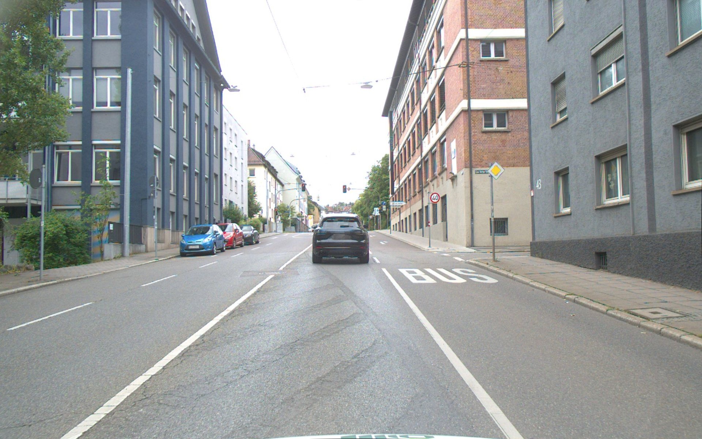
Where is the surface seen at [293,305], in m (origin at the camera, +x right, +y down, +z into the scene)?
(-1.13, 1.52, 10.53)

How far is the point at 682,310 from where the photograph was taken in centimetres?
899

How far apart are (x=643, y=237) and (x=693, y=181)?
181cm

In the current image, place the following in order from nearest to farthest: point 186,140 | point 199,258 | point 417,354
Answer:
point 417,354 < point 199,258 < point 186,140

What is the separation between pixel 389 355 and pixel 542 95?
48.5 ft

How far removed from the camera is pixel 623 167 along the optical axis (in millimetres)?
14318

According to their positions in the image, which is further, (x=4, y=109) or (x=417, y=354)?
(x=4, y=109)

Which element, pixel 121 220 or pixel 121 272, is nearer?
pixel 121 272

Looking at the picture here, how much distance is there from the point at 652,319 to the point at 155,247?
91.6ft

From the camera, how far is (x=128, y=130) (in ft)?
91.9

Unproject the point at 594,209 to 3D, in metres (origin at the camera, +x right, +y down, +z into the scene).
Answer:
(6.21, -0.15, 15.42)

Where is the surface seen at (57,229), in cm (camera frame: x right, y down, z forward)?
(-1351, 59, 2664)

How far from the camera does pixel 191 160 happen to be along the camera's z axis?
132 feet

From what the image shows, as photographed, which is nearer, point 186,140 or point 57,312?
point 57,312

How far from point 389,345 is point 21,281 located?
13.8m

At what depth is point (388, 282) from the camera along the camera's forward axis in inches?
566

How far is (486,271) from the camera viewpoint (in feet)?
55.5

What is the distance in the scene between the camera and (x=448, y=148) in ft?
120

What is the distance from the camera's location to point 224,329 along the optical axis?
8.36 m

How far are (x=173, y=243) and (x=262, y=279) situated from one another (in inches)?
874

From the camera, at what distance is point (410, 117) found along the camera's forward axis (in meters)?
56.3

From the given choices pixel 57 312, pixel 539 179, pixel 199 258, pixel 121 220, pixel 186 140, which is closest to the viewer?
pixel 57 312

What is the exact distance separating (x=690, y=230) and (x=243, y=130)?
231 feet
